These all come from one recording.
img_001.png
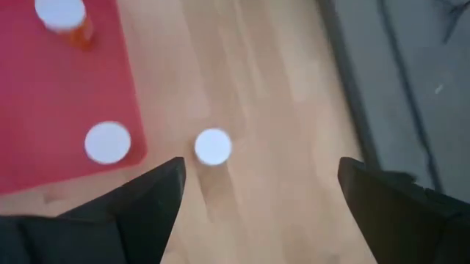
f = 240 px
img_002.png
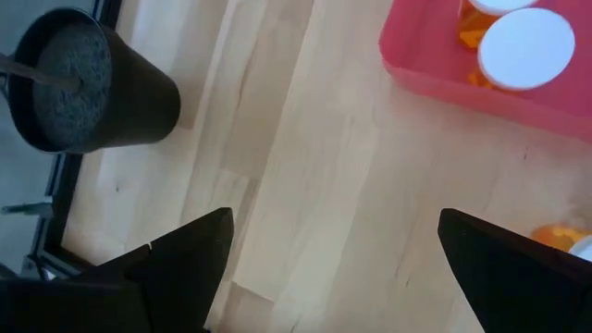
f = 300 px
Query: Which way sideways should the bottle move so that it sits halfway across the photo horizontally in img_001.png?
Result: Right
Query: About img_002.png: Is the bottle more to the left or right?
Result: Right
